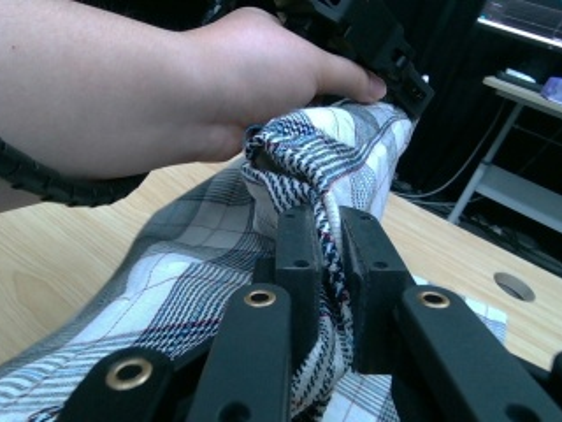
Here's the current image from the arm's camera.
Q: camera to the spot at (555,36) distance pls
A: 141.8 cm.
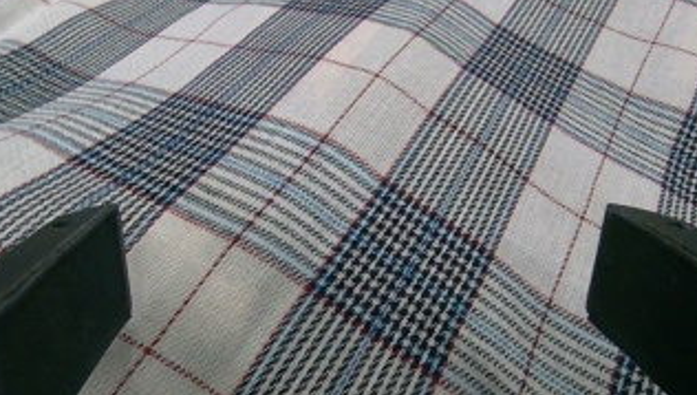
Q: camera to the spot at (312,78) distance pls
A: 14.7 cm.
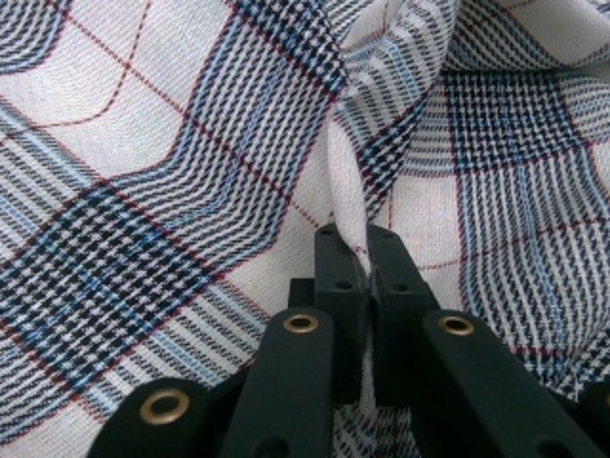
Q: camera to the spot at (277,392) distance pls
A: 6.0 cm.
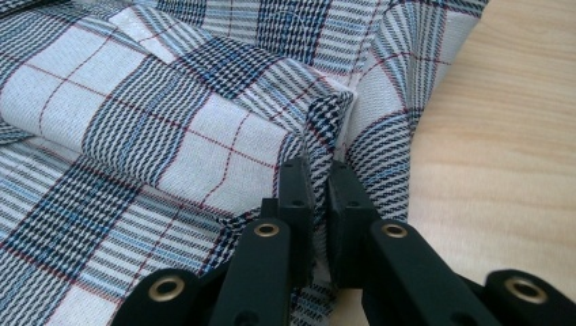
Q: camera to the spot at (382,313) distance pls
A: 6.6 cm.
